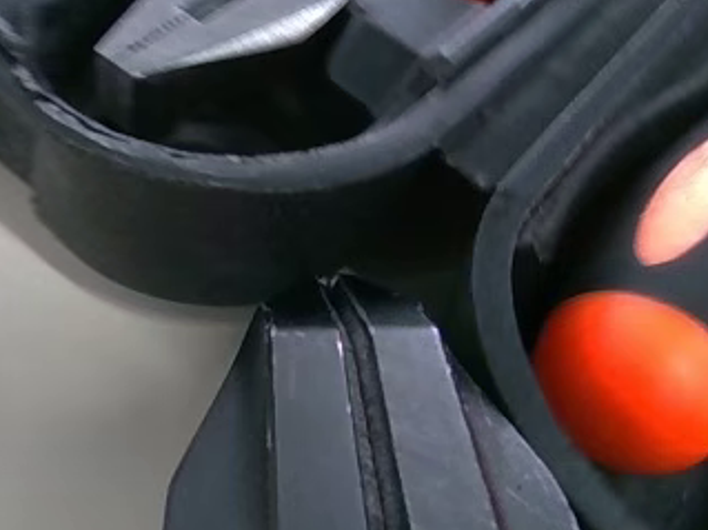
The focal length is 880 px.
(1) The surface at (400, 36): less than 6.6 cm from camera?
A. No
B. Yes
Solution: A. No
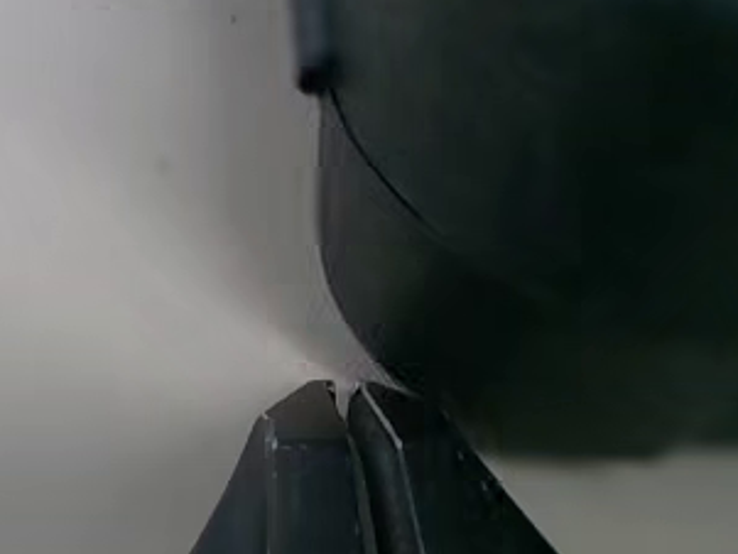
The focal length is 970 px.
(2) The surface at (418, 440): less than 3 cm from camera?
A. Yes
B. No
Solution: B. No
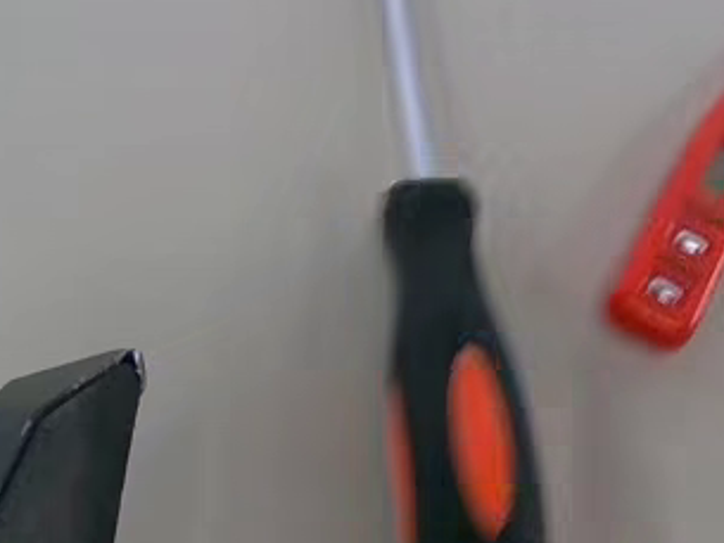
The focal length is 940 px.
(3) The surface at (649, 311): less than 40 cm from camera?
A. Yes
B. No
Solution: A. Yes
